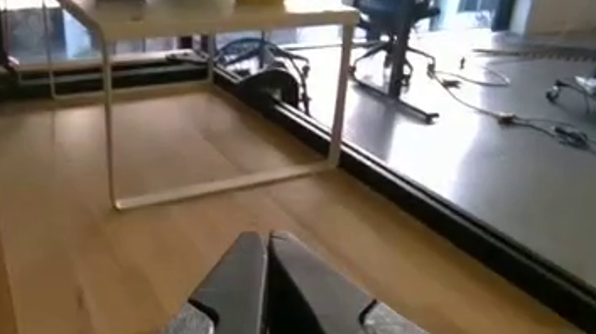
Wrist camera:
1. Point [542, 150] — depth (centimeters)?
302.6 cm.
2. Is point [566, 63] nearer to the point the photo was taken from than point [304, 189]? True or false?
False.
3. Depth of point [127, 326] from the viewer (centimeters)?
32.4 cm.
4. am i right that point [384, 194] is further from camera than point [488, 139]
True or false?
False.
5. Distance from point [488, 139] to point [127, 326] (centimeters)?
301.4 cm.
